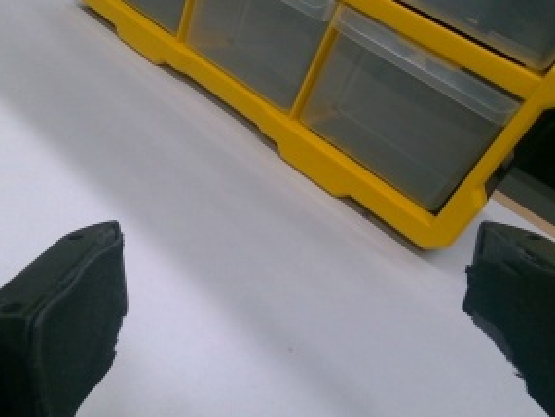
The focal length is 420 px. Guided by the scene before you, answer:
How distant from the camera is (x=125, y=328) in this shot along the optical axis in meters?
0.159

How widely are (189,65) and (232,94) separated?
46mm

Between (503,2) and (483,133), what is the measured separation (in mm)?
65

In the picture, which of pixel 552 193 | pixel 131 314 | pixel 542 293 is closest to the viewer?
pixel 542 293

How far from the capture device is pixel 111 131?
25.5cm

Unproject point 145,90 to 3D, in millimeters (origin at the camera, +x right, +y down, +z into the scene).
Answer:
(-99, -88, 312)

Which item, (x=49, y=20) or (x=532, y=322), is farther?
(x=49, y=20)

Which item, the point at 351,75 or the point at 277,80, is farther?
the point at 277,80

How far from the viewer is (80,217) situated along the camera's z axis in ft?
0.632

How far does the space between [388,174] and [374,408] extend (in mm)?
150

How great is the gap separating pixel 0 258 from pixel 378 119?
0.218 m

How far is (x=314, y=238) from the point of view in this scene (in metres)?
0.251

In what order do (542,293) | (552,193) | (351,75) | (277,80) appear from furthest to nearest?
(552,193), (277,80), (351,75), (542,293)

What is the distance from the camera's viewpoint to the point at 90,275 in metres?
0.077

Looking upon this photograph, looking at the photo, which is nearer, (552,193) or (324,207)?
(324,207)

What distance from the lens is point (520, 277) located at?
84mm

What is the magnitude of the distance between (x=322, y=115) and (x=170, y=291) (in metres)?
0.167

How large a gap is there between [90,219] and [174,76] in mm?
191

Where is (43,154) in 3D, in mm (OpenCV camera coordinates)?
(-122, -28, 216)

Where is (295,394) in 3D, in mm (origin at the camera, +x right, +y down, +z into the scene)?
(7, 73, 166)

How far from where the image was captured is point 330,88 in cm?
28.3

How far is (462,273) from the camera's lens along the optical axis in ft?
0.928

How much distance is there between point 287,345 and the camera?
182 mm
